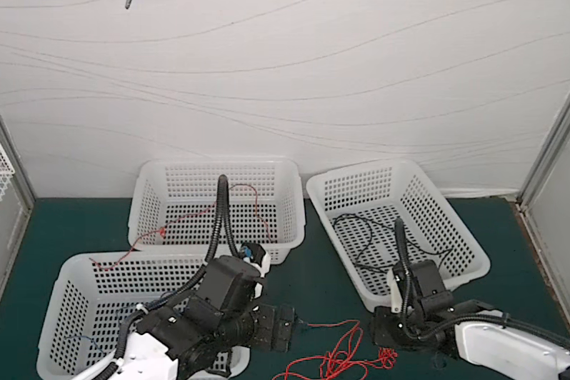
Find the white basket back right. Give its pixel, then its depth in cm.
(358, 207), 121.3 cm
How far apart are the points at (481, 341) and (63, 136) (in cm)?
92.9
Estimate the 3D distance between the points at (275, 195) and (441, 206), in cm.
37.3
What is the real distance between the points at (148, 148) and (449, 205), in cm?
67.2
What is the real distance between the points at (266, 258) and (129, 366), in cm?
28.9
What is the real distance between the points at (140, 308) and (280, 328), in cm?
21.4
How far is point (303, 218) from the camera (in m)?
1.071
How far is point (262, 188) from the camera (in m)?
1.227
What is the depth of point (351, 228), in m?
1.180
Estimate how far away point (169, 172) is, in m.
1.196
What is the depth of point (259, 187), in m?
1.220
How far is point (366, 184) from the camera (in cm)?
119.5
